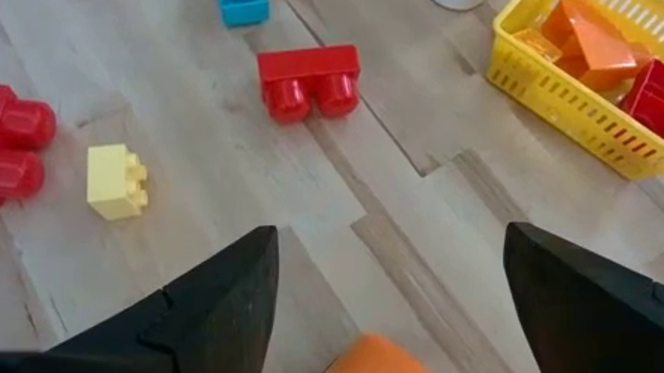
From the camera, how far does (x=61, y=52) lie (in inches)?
12.81

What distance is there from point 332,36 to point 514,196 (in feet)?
0.553

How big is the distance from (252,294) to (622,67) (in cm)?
33.5

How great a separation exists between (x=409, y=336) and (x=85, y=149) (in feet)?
0.729

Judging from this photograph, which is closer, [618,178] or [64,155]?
[64,155]

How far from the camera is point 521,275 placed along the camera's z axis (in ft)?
0.319

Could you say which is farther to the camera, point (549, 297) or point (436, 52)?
point (436, 52)

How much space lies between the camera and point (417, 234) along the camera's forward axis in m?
0.300

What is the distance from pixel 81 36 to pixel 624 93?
38.3 cm

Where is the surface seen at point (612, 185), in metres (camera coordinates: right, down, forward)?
(0.192, 0.000, 0.323)

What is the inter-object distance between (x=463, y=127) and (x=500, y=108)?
0.111ft

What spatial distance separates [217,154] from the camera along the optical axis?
308 millimetres

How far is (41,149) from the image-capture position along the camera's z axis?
299 millimetres

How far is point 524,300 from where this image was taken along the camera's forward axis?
0.097 meters

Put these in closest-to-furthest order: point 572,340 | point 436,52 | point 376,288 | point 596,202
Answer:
point 572,340 < point 376,288 < point 596,202 < point 436,52

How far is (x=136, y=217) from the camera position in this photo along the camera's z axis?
0.952ft

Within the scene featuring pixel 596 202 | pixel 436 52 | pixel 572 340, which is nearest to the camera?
pixel 572 340

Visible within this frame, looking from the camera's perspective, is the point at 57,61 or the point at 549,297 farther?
the point at 57,61

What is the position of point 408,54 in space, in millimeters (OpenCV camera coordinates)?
(55, -96, 348)

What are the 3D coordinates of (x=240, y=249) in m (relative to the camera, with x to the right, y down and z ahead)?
(-0.017, 0.012, 0.093)

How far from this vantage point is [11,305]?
268 mm

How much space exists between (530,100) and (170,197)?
24.3 cm

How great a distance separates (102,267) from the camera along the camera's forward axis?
0.912 ft
